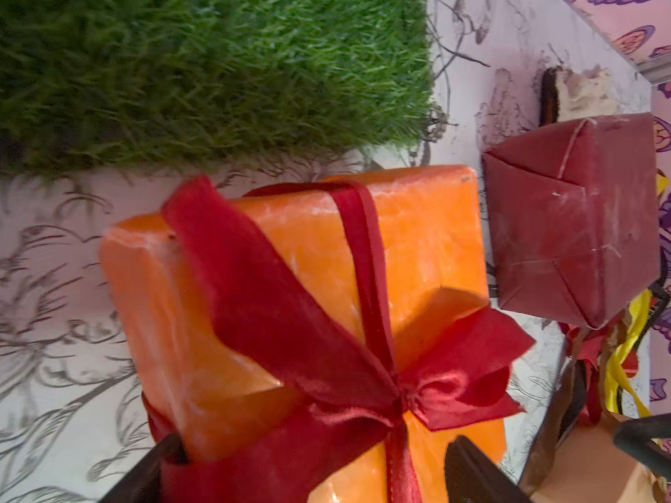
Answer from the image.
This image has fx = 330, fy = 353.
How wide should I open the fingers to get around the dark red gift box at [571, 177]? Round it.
14 cm.

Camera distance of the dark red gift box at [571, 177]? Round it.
23 cm.

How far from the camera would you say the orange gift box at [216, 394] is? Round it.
8 cm.

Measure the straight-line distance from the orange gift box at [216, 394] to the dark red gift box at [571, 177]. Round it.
26 cm.

